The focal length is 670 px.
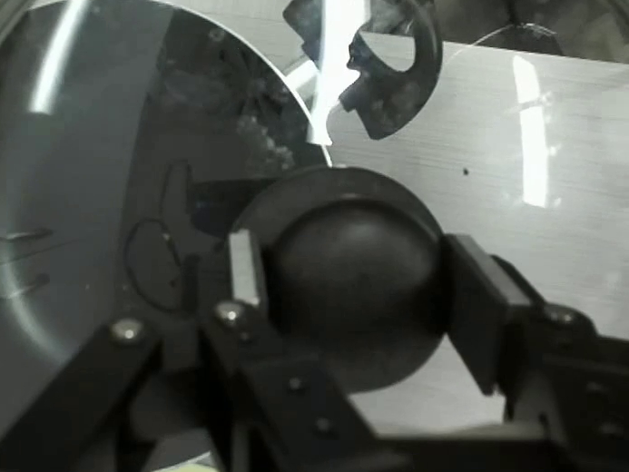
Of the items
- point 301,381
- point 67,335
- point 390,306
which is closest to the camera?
point 301,381

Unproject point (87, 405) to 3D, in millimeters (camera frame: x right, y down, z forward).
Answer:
(-34, 25, 97)

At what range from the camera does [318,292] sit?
0.16 metres

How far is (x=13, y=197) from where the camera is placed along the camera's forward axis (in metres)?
0.20

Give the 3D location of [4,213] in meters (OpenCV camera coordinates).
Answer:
(-0.097, -0.007, 0.199)

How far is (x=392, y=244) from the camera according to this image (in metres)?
0.16

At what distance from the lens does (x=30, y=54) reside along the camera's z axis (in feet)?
0.64

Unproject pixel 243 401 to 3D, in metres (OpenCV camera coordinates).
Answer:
(-0.011, 0.025, 0.103)

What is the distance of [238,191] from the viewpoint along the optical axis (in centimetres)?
20.8

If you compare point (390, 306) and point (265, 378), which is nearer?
point (265, 378)

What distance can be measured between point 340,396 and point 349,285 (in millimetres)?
64

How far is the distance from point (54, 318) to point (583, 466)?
0.16m

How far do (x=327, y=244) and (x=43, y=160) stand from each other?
99 mm

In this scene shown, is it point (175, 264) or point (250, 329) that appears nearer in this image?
point (250, 329)

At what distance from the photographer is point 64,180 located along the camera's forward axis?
0.20 m

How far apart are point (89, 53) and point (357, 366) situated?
0.405 feet

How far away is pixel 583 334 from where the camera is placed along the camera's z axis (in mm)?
130

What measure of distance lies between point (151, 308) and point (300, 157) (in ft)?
0.22

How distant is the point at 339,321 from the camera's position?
16.1 cm

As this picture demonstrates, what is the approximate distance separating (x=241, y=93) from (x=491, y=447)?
0.14 meters

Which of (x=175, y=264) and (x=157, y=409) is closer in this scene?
(x=157, y=409)

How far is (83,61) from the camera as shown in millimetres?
198

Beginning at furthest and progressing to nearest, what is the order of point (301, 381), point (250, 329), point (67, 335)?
point (67, 335), point (250, 329), point (301, 381)
